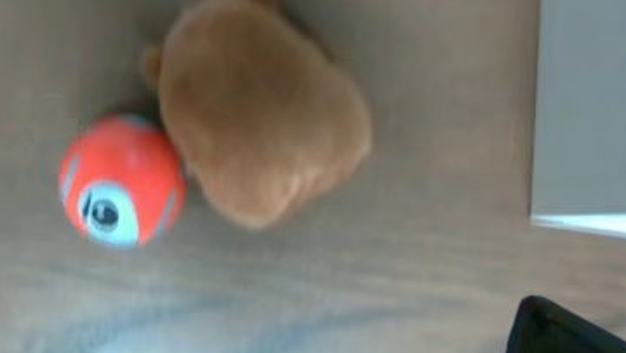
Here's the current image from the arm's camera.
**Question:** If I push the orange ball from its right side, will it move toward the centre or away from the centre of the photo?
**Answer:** Away from the centre.

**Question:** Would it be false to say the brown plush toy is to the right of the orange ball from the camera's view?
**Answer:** No.

